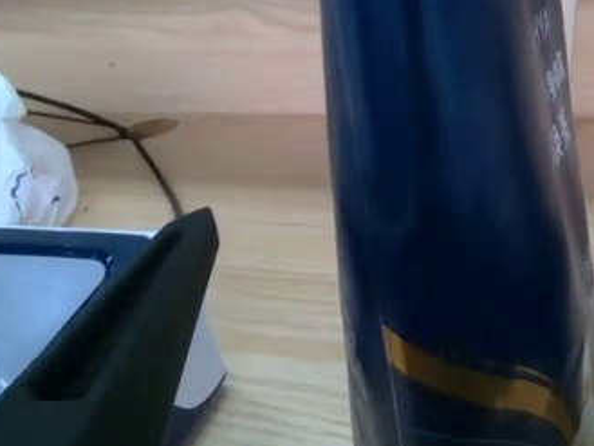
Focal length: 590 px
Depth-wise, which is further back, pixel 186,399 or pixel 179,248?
It would be pixel 186,399.
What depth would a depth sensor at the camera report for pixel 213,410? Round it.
The camera is 9 in from pixel 213,410.
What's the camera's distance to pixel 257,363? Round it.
10 in, roughly.
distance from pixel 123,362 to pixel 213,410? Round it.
Estimated: 6 in.
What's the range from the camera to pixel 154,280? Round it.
Its depth is about 4 in.
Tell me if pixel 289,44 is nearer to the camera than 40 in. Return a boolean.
True
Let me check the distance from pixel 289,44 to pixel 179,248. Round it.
That's roughly 16 in.
